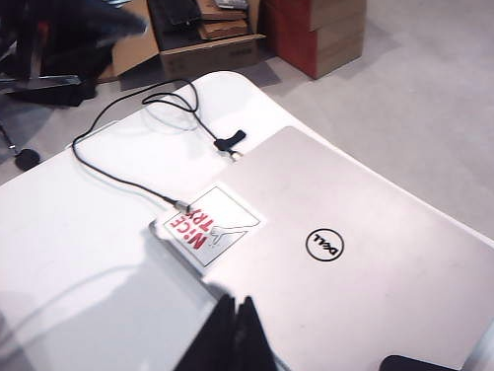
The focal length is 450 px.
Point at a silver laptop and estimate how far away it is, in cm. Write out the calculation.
Location: (357, 274)
Opposite edges: (211, 188), (466, 358)
Span in the image = sqrt((466 - 211)**2 + (358 - 188)**2) = 306 px
True span ~ 30.8 cm
Depth = focal length * true span / span in the image = 450 * 30.8 / 306 = 45.3 cm
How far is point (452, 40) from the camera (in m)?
2.021
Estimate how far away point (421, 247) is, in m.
0.460
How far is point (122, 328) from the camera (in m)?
0.429
